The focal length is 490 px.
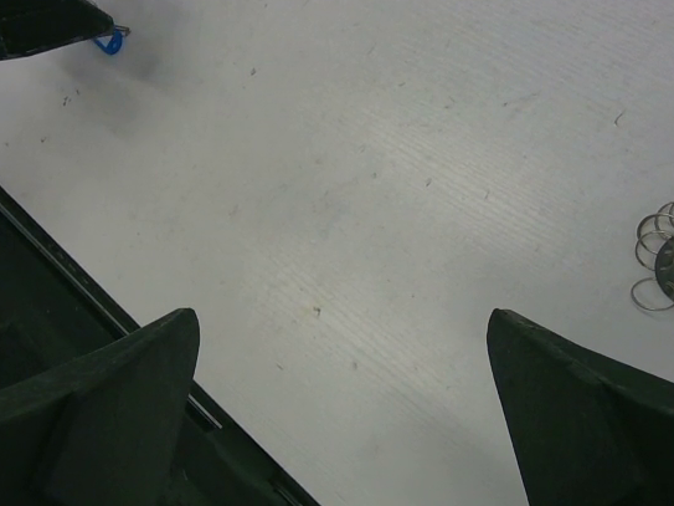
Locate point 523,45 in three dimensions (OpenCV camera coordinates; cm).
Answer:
(11.8, -13.1, 30.4)

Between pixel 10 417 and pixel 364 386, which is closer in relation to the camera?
pixel 10 417

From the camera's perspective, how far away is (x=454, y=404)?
0.999 feet

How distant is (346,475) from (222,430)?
0.104 metres

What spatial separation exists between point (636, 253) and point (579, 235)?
0.104 feet

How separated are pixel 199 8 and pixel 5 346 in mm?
354

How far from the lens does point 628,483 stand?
7.4 cm

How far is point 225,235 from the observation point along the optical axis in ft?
1.242

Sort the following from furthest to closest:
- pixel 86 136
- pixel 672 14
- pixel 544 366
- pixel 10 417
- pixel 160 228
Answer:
pixel 86 136
pixel 160 228
pixel 672 14
pixel 544 366
pixel 10 417

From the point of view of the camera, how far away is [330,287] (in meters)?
0.342

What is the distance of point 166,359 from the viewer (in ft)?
0.408

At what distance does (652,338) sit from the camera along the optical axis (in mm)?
266

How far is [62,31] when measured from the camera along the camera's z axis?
13.53 inches

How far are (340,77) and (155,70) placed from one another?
172 millimetres

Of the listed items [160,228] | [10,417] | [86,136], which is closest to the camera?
[10,417]

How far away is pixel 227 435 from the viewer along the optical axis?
0.369 meters

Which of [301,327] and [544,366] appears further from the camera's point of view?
[301,327]

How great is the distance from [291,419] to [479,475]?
13.2 centimetres

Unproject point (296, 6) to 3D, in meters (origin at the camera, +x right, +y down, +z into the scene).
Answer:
(-0.031, -0.185, 0.369)

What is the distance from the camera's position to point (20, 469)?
0.070m

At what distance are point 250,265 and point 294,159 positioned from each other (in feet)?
0.279

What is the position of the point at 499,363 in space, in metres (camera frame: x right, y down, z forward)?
(0.046, 0.031, 0.136)

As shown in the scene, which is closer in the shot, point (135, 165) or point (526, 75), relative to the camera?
point (526, 75)
